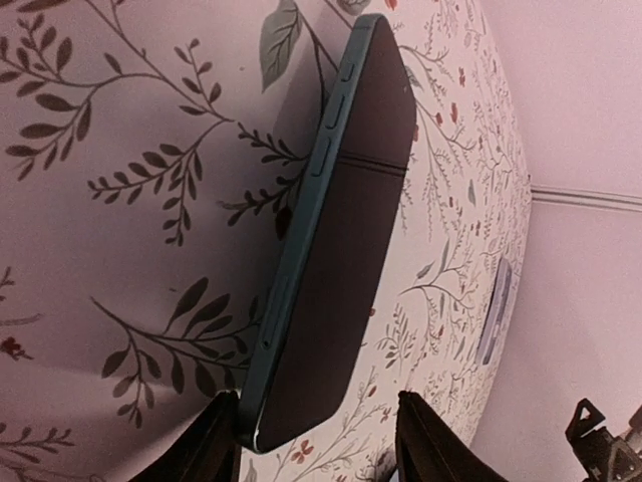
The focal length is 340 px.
Relative to where the jaws point in the wrist view, the dark phone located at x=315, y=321 is 2 cm up.
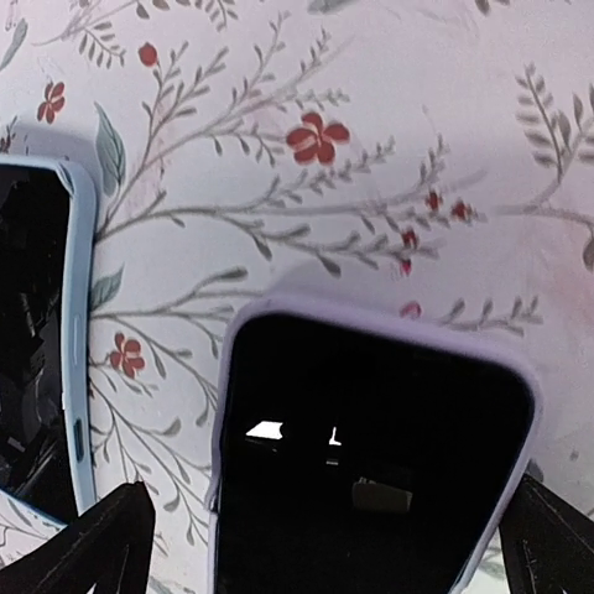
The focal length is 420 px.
Relative to where the jaws point in the wrist view, the phone located at x=17, y=213 is 6 cm up.
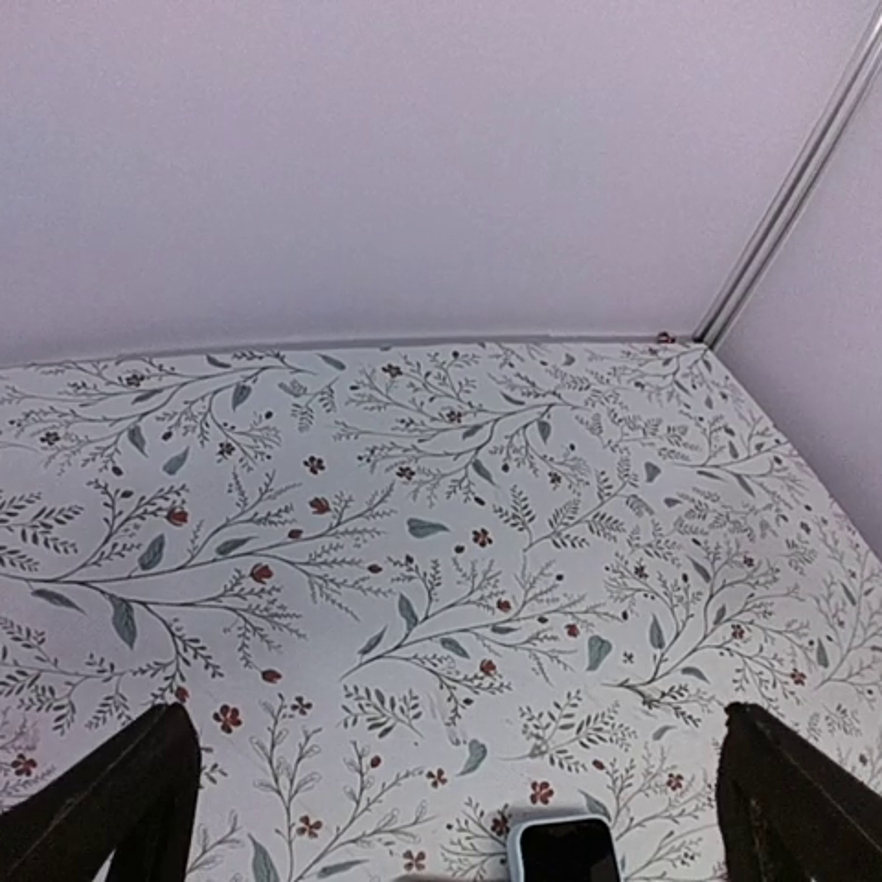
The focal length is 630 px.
Relative to where the jaws point in the wrist view, the phone is 26 cm down.
